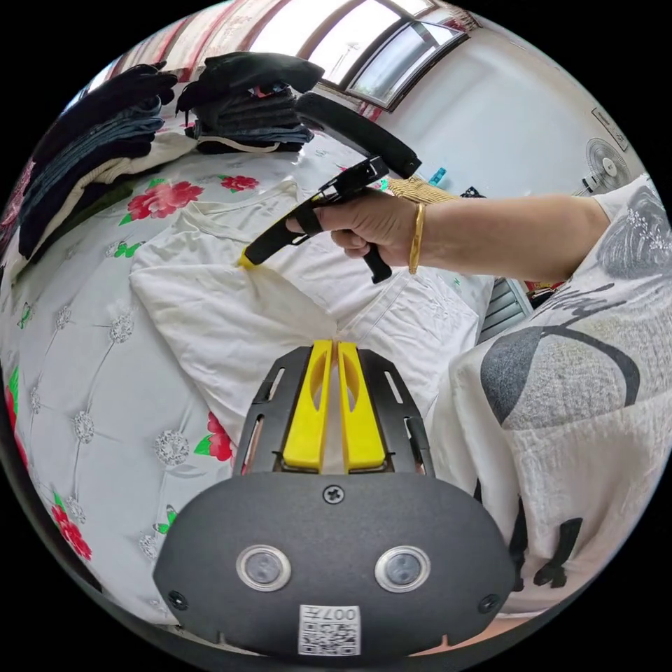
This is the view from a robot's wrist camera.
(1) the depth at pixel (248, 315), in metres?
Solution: around 0.188 m
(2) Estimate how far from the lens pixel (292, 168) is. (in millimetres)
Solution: around 383 mm
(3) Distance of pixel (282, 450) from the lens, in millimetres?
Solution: around 63 mm
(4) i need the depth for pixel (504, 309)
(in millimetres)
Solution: around 1315 mm
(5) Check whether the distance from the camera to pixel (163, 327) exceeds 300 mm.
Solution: no
